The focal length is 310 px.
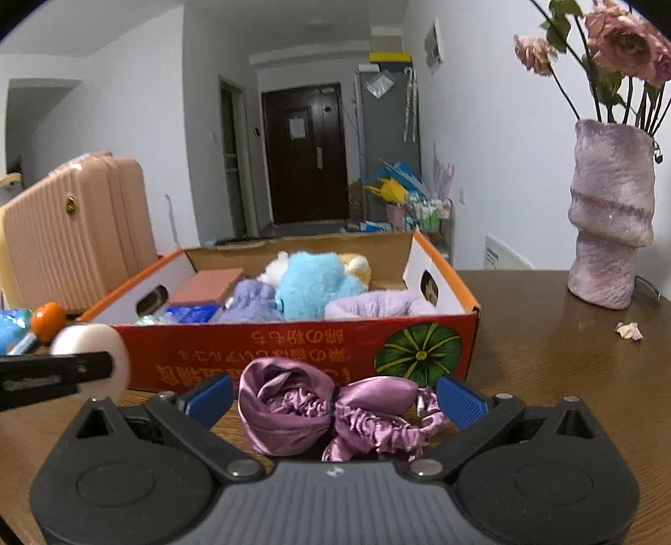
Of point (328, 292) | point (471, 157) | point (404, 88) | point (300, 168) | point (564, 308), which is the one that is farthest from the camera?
point (300, 168)

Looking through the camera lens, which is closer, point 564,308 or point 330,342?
point 330,342

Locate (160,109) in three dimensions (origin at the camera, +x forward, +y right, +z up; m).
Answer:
(2.012, -1.530, 1.679)

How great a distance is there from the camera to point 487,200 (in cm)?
122.8

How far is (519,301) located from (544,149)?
70.1 cm

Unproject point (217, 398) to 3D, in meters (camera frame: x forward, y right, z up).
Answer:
(0.111, -0.046, -0.037)

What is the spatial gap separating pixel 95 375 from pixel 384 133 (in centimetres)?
287.0

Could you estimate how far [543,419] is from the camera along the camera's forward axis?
0.07 metres

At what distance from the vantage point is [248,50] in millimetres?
3130

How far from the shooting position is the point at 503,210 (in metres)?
1.07

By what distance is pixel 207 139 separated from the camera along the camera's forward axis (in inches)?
100.76

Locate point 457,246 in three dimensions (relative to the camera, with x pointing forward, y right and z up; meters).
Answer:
(1.732, 0.712, 0.330)

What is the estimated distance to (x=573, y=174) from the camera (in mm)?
591

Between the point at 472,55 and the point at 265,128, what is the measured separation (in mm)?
3774

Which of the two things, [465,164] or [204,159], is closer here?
[465,164]

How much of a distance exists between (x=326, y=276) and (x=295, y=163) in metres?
4.54

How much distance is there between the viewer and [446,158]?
177.0 cm

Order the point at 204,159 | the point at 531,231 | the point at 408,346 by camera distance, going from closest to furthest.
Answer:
1. the point at 408,346
2. the point at 531,231
3. the point at 204,159

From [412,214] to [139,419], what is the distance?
1915mm

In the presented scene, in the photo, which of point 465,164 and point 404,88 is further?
point 404,88

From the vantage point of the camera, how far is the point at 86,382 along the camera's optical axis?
145 mm

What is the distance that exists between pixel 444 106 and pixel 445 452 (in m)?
2.12

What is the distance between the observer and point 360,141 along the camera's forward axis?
8.324 feet
